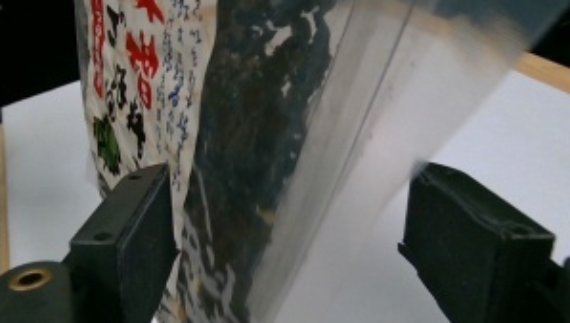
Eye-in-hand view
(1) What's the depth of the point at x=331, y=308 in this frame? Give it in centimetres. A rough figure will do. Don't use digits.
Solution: twenty-six centimetres
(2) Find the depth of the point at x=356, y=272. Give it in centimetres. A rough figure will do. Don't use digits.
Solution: twenty-eight centimetres
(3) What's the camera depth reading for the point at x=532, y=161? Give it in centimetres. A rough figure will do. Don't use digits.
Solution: thirty-five centimetres
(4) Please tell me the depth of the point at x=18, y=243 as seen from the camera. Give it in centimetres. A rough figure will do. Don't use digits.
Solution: thirty-two centimetres
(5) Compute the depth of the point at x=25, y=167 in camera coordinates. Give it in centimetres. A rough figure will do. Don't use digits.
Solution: forty centimetres
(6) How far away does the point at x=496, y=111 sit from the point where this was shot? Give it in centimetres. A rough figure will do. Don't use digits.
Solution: forty centimetres
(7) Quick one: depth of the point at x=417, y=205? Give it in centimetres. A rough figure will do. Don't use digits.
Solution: ten centimetres
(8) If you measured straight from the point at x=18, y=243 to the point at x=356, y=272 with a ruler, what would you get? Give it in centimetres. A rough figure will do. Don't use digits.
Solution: twenty-seven centimetres
